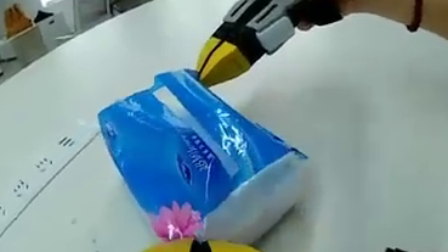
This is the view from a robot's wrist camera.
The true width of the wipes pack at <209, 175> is 82 mm.
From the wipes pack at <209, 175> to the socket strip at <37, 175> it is 227 mm.
